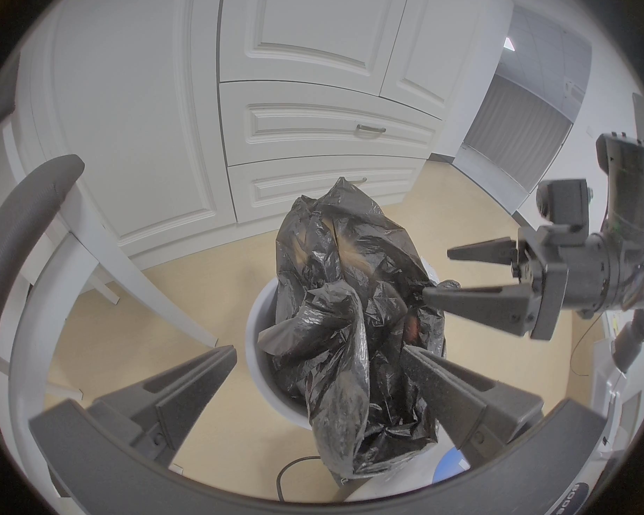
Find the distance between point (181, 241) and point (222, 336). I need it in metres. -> Around 0.301 metres, point to point.
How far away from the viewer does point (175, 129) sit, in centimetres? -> 24.3 centimetres, roughly.
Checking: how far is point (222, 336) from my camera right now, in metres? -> Around 0.387 metres.
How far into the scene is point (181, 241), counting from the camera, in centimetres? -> I'd say 44.9 centimetres.
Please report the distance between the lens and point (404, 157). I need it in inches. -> Maybe 24.3 inches.
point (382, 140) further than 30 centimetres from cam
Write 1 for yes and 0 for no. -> 1
